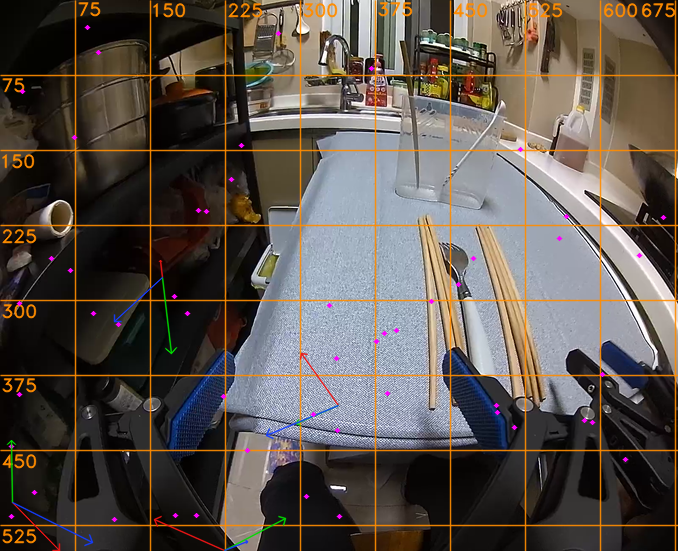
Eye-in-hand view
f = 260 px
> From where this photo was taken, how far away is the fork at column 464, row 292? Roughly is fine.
8 in
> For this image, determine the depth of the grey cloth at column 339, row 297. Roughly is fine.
9 in
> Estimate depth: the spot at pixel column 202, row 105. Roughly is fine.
20 in
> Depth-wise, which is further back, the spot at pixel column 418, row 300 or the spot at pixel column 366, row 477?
the spot at pixel column 366, row 477
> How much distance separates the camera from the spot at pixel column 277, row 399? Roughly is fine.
6 in
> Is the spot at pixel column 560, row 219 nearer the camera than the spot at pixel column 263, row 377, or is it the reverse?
the spot at pixel column 263, row 377
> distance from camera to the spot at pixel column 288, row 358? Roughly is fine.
7 in
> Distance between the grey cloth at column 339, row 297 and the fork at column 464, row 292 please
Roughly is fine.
4 in
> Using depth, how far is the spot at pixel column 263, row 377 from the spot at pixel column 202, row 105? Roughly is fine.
28 in
